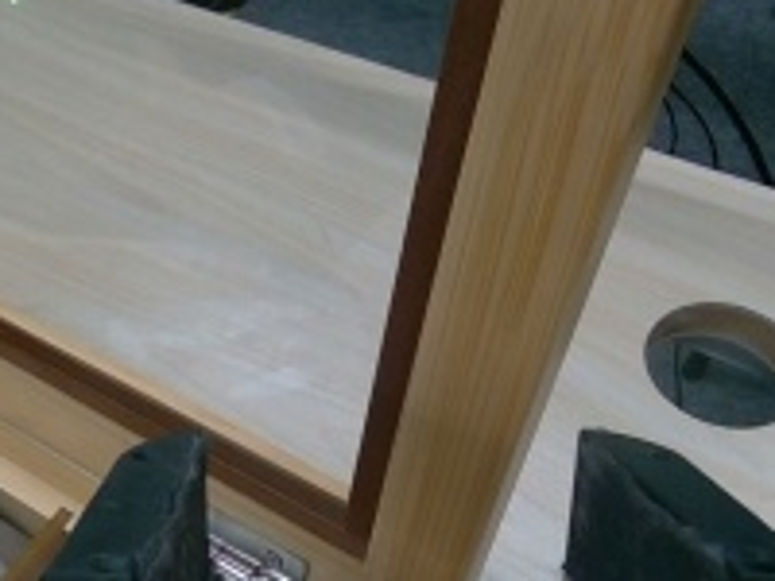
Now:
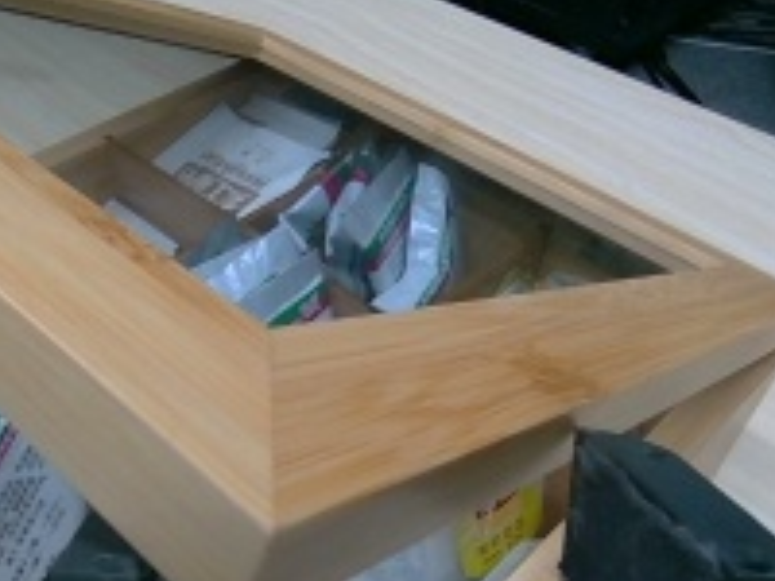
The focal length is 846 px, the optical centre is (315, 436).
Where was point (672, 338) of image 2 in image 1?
out of view
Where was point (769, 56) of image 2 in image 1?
out of view
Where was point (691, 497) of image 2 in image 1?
on the gripper
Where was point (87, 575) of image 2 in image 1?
on the gripper
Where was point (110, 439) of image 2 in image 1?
out of view
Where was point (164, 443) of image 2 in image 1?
out of view
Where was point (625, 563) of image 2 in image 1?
on the gripper
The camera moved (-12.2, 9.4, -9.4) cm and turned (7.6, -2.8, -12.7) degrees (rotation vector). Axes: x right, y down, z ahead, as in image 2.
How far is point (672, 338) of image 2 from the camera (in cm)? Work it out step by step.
Same point in image 1: out of view, so can't triangulate
Depth ≈ 16.6 cm
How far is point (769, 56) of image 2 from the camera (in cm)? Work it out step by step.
Same point in image 1: out of view, so can't triangulate
Depth ≈ 180.5 cm
